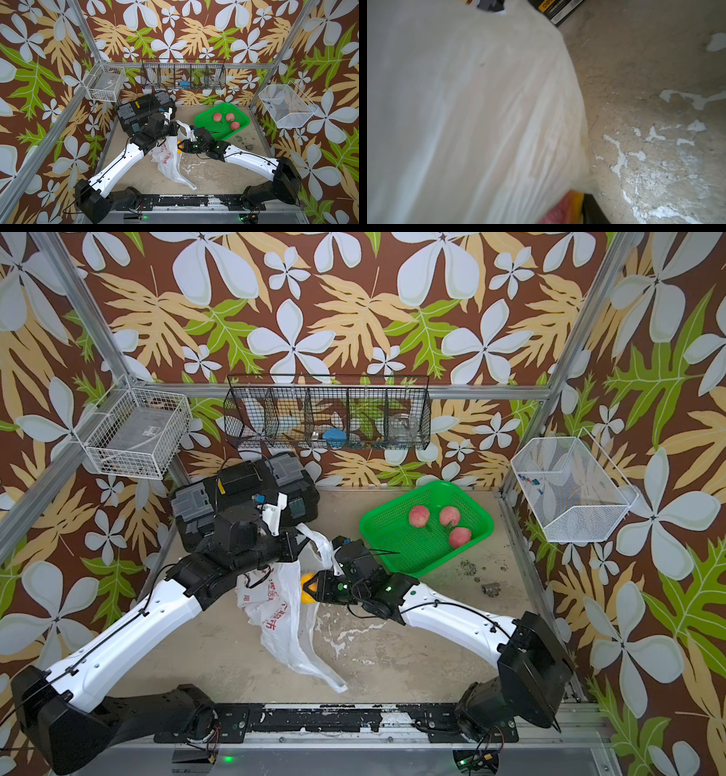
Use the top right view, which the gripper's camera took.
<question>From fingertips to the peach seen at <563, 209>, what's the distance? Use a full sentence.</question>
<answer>The peach seen at <563, 209> is located 1.1 in from the end effector's fingertips.</answer>
